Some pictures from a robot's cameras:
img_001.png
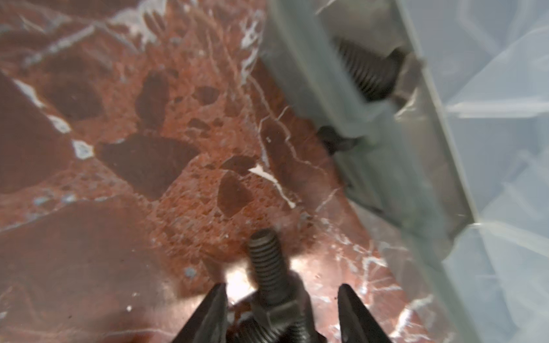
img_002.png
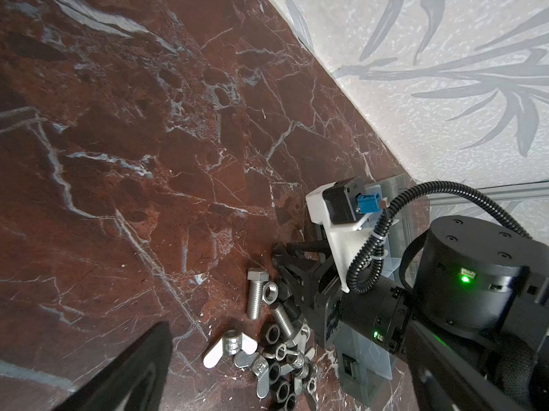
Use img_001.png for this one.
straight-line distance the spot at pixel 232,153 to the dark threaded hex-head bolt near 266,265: 45 mm
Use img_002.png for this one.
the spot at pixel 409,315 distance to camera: 183 mm
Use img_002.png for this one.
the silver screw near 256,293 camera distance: 258 mm
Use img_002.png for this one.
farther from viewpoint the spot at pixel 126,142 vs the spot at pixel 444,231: The spot at pixel 126,142
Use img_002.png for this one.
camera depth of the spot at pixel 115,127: 200 mm
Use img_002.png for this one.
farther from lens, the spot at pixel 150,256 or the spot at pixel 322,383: The spot at pixel 322,383
